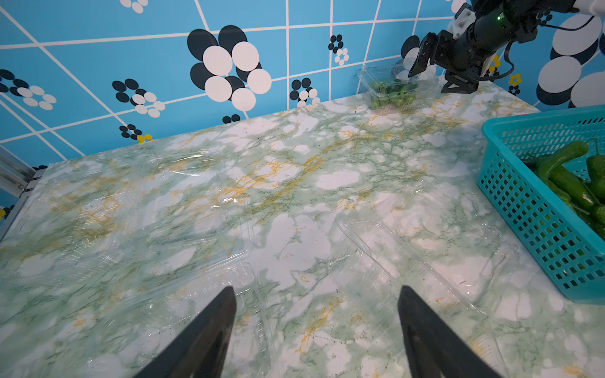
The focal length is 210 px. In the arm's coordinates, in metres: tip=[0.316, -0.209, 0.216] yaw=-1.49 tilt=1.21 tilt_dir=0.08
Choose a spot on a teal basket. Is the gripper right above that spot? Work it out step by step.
Teal basket: pixel (555, 248)
Going straight down, the gripper lands at: (314, 350)
Gap right in the image ≈ 0.305 m
Gap up in the image ≈ 0.090 m
Image right, in the arm's axes = (cos(yaw), sin(yaw)) = (cos(-1.49), sin(-1.49)) = (0.081, -0.997)
Image up, in the arm's axes = (-sin(yaw), cos(yaw)) = (0.997, 0.081)
Move = gap right × image right + gap up × image up = 0.305 × (0.081, -0.997) + 0.090 × (0.997, 0.081) = (0.114, -0.297) m
Goal = tip + move = (0.316, -0.209) + (0.114, -0.297) = (0.430, -0.506) m
Distance to move = √(0.114² + (-0.297)²) = 0.318 m
Lined up (within 0.02 m)? 0.318 ≥ 0.02, so no
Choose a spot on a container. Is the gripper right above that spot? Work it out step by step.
Container: pixel (440, 215)
Going straight down, the gripper lands at: (314, 350)
Gap right in the image ≈ 0.208 m
Gap up in the image ≈ 0.165 m
Image right, in the arm's axes = (cos(yaw), sin(yaw)) = (cos(-1.49), sin(-1.49)) = (0.081, -0.997)
Image up, in the arm's axes = (-sin(yaw), cos(yaw)) = (0.997, 0.081)
Move = gap right × image right + gap up × image up = 0.208 × (0.081, -0.997) + 0.165 × (0.997, 0.081) = (0.181, -0.194) m
Goal = tip + move = (0.316, -0.209) + (0.181, -0.194) = (0.497, -0.403) m
Distance to move = √(0.181² + (-0.194)²) = 0.265 m
Lined up (within 0.02 m)? 0.265 ≥ 0.02, so no
